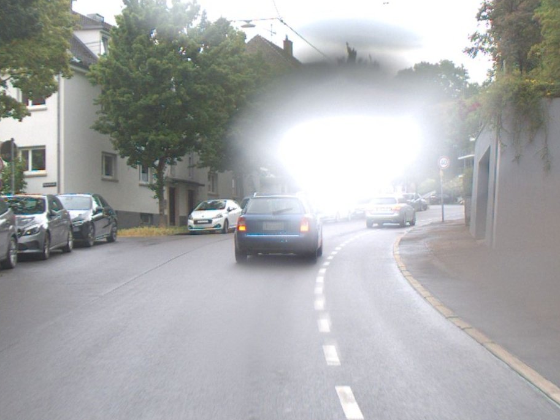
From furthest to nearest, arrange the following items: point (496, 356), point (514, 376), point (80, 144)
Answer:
point (80, 144) → point (496, 356) → point (514, 376)

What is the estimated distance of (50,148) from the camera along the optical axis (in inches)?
1705

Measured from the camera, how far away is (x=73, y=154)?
43.7 metres

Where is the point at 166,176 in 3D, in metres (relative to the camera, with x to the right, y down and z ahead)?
(-5.12, -1.44, 44.40)

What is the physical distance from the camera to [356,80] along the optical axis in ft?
244

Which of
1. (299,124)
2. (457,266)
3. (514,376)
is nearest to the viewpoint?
(514,376)

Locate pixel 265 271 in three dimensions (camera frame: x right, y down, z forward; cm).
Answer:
(-27, 108, 1844)

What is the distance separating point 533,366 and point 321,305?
196 inches

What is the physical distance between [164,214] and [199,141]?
4024 millimetres

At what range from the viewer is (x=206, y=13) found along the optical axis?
43.3 metres

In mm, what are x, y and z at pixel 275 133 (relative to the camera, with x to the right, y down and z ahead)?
(-289, -4134, 56167)

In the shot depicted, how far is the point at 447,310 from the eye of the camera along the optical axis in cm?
1234

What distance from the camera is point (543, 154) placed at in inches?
921

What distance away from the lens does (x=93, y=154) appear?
45.3m

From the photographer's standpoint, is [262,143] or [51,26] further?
[262,143]

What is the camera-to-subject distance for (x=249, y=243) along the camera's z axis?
64.7 ft

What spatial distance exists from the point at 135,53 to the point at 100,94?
2.28 meters

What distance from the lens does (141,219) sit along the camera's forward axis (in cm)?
4987

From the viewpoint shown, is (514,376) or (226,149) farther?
(226,149)

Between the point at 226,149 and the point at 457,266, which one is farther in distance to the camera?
the point at 226,149

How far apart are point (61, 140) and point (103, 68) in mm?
3743

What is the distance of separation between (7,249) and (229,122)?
32869 mm

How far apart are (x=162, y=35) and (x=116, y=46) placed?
3794 millimetres
